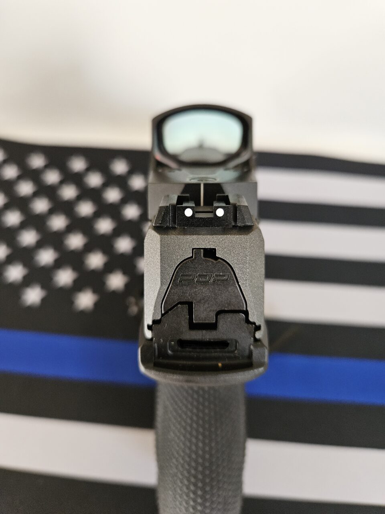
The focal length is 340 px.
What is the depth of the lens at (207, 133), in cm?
10.7
